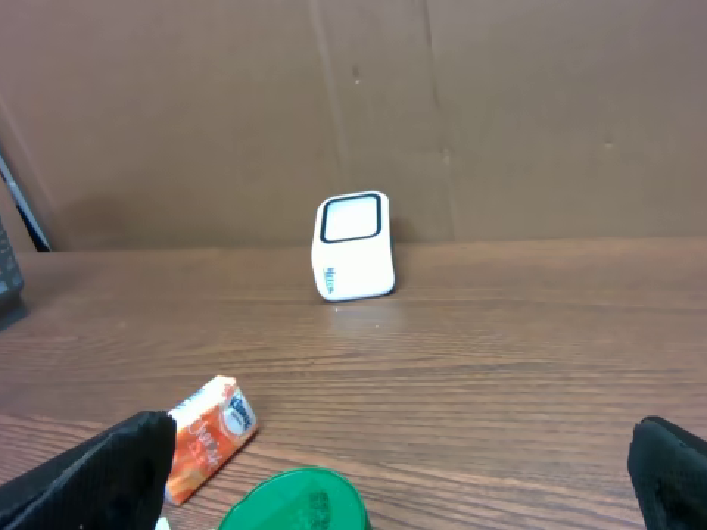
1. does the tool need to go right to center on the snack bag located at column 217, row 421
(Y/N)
N
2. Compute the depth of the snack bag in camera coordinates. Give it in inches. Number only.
13.2
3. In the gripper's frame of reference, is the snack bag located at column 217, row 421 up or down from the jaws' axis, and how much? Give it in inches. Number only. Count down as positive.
6.7
